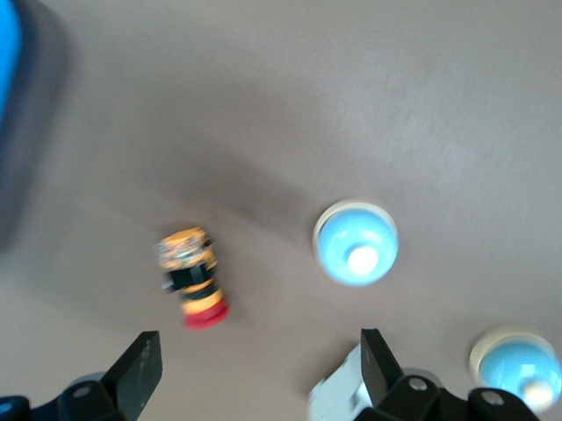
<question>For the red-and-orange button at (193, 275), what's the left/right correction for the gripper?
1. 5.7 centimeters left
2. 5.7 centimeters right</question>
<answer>1</answer>
